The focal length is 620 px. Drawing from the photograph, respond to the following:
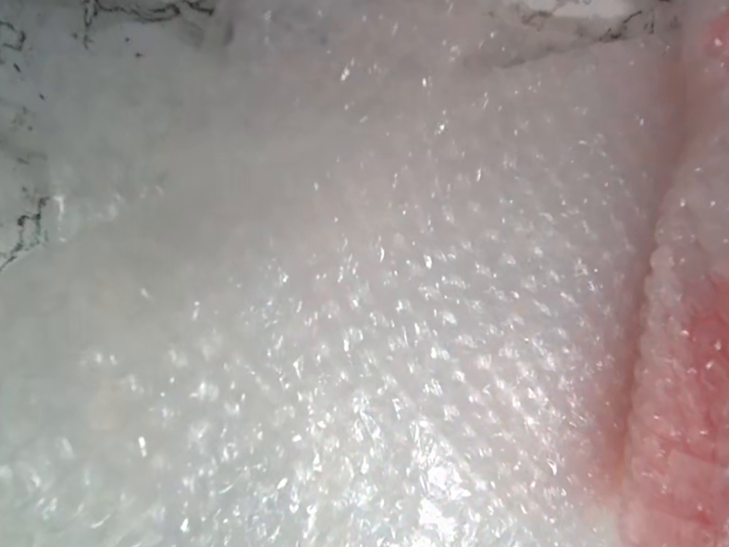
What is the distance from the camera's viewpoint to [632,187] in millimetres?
217

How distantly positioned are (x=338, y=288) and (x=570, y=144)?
0.297 ft

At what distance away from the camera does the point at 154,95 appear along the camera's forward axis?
0.17 meters

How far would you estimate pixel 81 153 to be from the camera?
16.7 cm

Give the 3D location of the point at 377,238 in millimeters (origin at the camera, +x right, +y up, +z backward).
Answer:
(4, 10, -196)

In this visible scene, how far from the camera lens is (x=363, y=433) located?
0.665ft

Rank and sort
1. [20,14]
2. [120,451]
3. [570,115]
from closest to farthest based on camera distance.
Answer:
[20,14] < [120,451] < [570,115]

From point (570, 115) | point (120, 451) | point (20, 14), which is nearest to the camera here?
point (20, 14)

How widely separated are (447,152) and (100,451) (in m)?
0.14

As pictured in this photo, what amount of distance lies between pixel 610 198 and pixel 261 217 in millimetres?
118

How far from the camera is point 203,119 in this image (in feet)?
0.58

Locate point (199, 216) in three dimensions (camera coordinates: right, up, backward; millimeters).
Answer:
(-48, 15, -179)

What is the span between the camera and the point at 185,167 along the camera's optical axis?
176mm

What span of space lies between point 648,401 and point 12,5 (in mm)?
211

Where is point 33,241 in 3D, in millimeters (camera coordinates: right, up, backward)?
(-89, 8, -166)

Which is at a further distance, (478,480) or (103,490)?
(478,480)

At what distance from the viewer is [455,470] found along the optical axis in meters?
0.21

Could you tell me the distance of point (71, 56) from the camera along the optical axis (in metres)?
0.16

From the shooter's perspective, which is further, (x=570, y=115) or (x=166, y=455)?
(x=570, y=115)

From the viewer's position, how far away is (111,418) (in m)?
0.18

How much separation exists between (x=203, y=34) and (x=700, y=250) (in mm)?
156

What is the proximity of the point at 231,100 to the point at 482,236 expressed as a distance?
88mm
